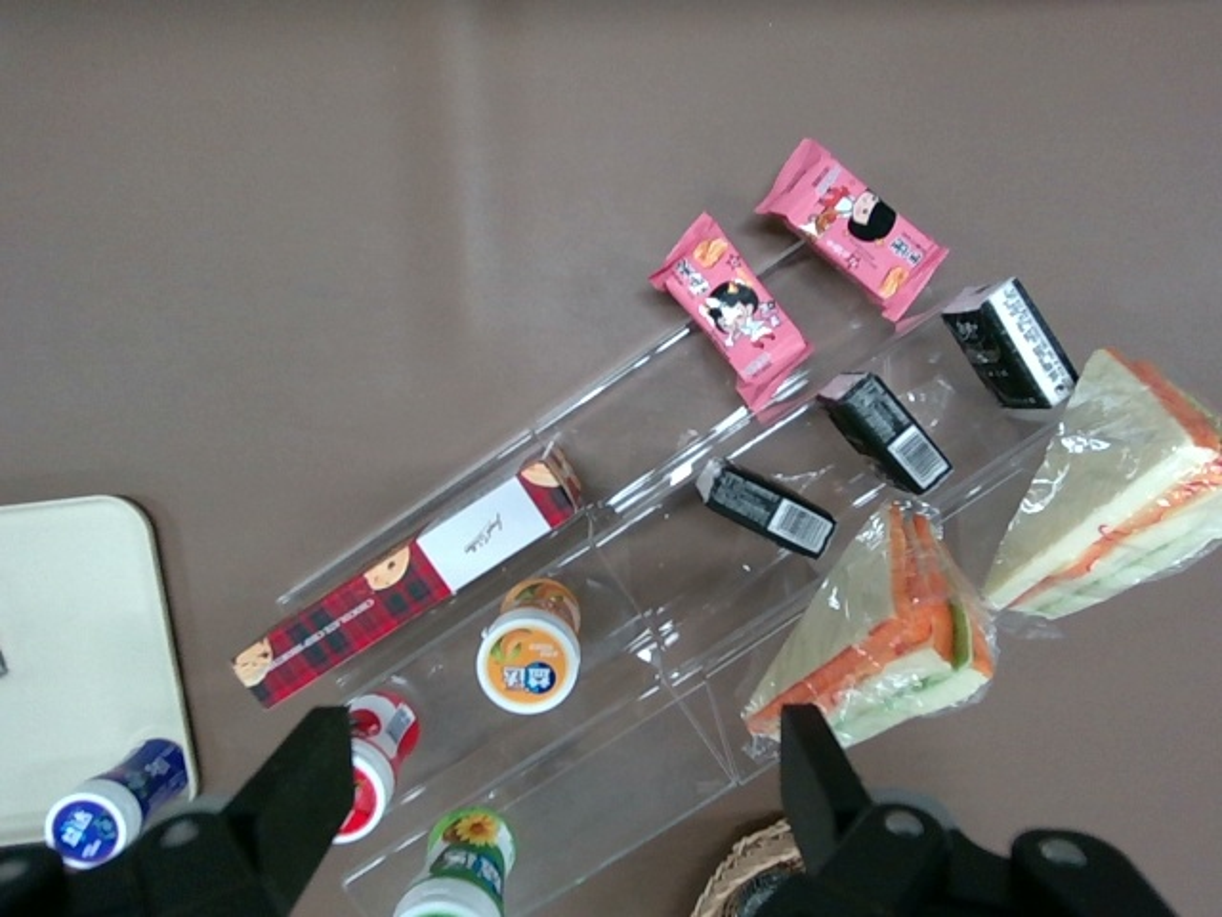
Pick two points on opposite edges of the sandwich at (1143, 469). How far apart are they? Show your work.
Actual span ≈ 12.2 cm
Endpoints: (1077, 609), (1181, 392)
Apparent span = √((1181 − 1077)² + (609 − 392)²) = 241 px
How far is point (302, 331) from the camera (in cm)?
54.5
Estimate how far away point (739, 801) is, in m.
0.583
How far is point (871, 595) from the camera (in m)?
0.346
